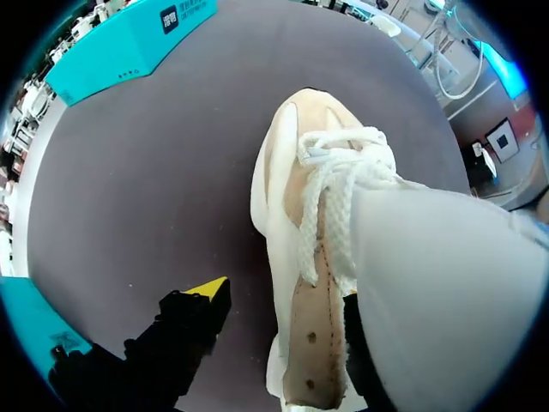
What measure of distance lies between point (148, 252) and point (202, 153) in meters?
0.107

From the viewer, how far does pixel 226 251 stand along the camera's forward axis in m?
0.145

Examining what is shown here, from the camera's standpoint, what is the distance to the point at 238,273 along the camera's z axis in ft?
0.466

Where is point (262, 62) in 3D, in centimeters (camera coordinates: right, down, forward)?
(-1.5, -21.4, 19.7)

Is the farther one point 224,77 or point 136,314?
point 224,77

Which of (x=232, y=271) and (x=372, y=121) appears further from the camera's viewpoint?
(x=372, y=121)

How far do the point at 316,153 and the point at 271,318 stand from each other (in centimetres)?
13.4

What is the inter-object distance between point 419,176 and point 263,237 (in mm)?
225

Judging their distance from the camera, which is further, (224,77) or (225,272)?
(224,77)

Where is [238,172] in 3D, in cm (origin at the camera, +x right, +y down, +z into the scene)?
(-3.0, -3.4, 15.9)

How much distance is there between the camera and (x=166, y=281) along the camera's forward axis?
13.2 cm

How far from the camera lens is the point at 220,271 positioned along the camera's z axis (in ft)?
0.461

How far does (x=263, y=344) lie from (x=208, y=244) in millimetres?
103

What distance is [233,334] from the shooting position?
13.0 cm

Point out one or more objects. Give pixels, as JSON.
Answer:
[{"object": "white laces", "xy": [338, 185]}]

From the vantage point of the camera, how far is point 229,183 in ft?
0.512

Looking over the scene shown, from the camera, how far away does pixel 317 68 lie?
0.207 metres

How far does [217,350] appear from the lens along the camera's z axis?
12.4 centimetres
